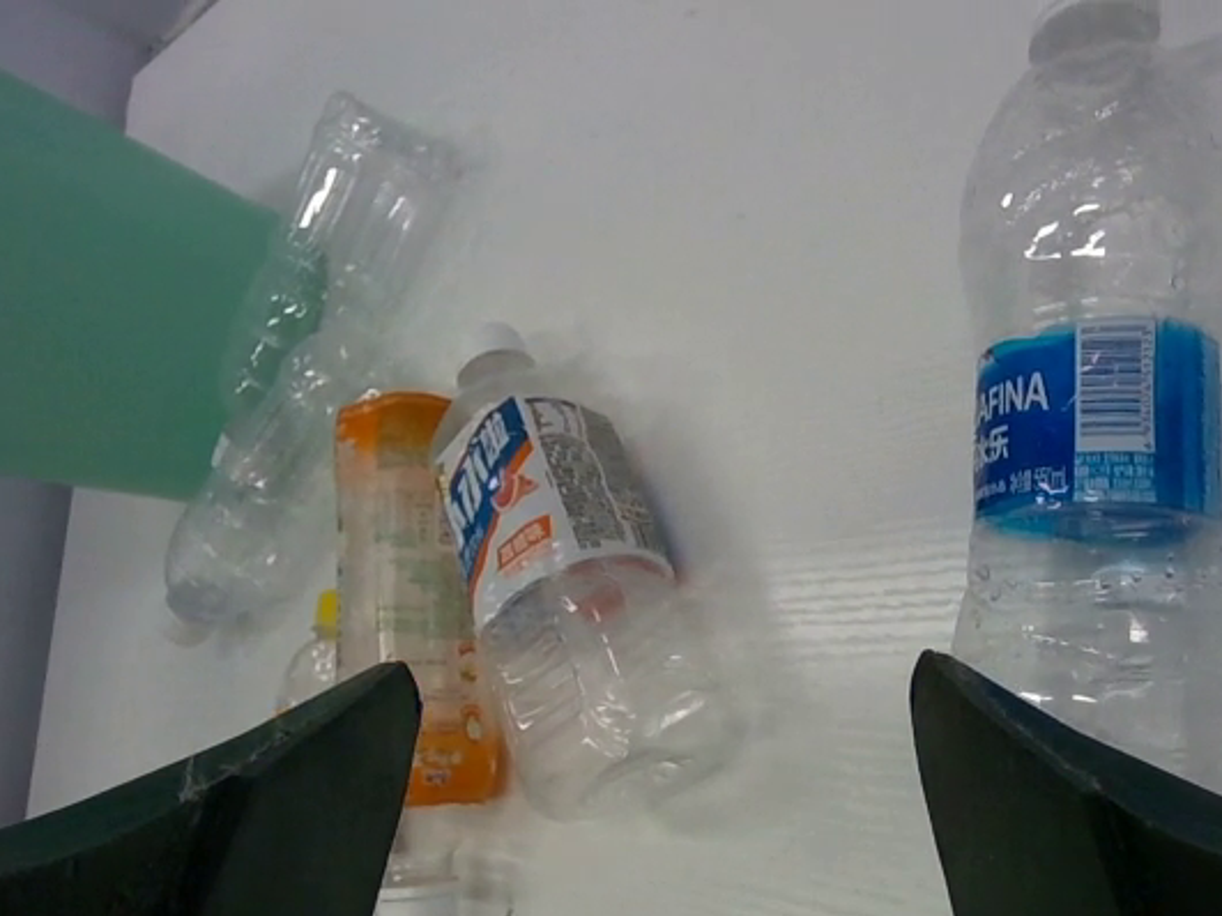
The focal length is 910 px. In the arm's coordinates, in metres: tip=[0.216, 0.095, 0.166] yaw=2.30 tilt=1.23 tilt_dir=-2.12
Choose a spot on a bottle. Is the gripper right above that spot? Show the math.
Bottle: at (1101, 185)
Going straight down, the gripper lands at: (995, 723)
Error right in the image ≈ 0.059 m
Error up in the image ≈ 0.115 m
Image right, in the arm's axes = (cos(yaw), sin(yaw)) = (cos(2.30), sin(2.30)) = (-0.666, 0.746)
Image up, in the arm's axes = (-sin(yaw), cos(yaw)) = (-0.746, -0.666)
Move = error right × image right + error up × image up = 0.059 × (-0.666, 0.746) + 0.115 × (-0.746, -0.666) = (-0.125, -0.033) m
Goal = tip + move = (0.216, 0.095) + (-0.125, -0.033) = (0.091, 0.062) m
Length of the move = √((-0.125)² + (-0.033)²) = 0.129 m
Lined up (within 0.02 m)? 0.129 ≥ 0.02, so no
